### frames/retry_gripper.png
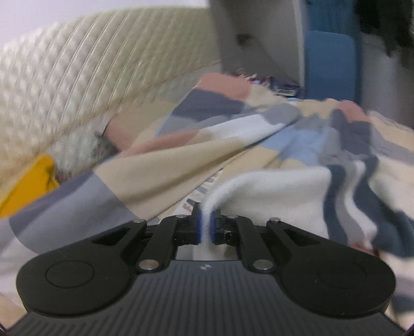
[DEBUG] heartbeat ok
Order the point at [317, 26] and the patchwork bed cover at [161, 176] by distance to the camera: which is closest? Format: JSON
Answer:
{"result": "patchwork bed cover at [161, 176]"}
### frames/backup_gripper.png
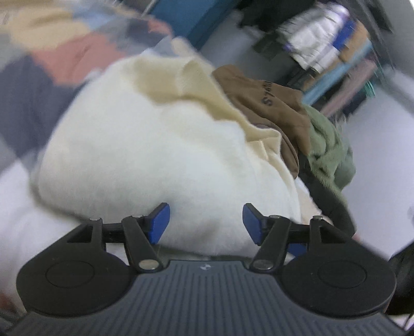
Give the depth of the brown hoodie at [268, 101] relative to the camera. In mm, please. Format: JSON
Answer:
{"result_mm": 636}
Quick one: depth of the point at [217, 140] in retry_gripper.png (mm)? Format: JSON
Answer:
{"result_mm": 359}
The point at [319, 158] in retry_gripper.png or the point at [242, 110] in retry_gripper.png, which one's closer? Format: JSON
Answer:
{"result": "point at [319, 158] in retry_gripper.png"}
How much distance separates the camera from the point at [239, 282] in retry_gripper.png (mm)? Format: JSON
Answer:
{"result_mm": 51}
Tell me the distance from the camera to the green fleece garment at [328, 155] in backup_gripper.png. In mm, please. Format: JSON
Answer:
{"result_mm": 749}
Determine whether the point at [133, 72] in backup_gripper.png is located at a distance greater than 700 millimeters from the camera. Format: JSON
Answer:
{"result": false}
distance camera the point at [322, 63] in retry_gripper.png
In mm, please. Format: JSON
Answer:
{"result_mm": 1088}
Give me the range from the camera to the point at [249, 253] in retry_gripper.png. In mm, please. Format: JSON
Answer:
{"result_mm": 66}
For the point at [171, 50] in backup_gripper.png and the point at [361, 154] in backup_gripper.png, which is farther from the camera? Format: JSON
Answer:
{"result": "point at [361, 154] in backup_gripper.png"}
